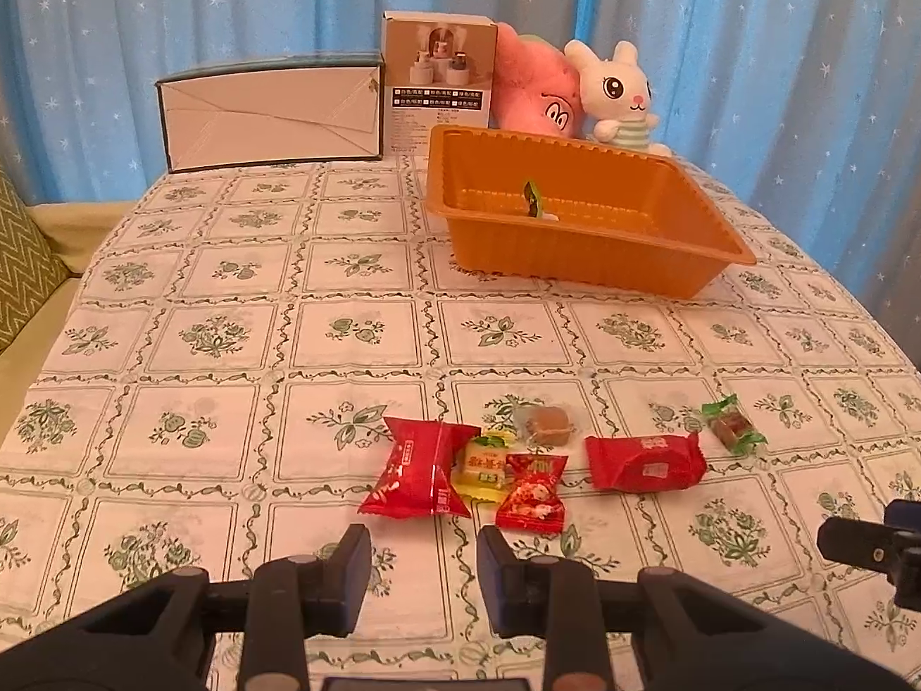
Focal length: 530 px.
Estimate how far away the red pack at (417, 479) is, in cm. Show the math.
Physical size ~ 4.9 cm
Edge pixels: (413, 517), (426, 420)
Size in pixels = sqrt((426 - 413)**2 + (517 - 420)**2) = 98 px
Depth = focal length * physical size / size in pixels = 530 * 4.9 / 98 = 26.5 cm
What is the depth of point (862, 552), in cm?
14.9
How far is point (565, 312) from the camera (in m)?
0.389
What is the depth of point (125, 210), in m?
0.905
